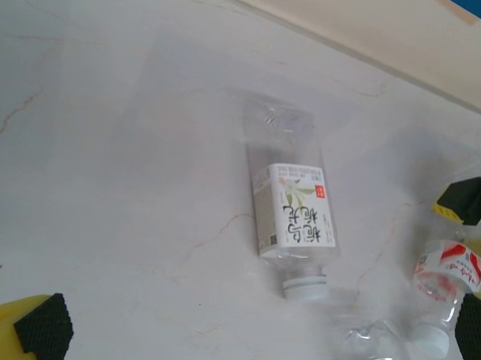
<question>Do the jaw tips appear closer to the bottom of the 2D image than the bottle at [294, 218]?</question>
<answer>Yes.</answer>
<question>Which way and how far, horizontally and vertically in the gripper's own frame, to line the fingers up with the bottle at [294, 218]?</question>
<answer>Go 3.4 cm right and 12.5 cm down.</answer>
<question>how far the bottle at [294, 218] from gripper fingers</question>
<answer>26.7 cm from the fingertips.</answer>
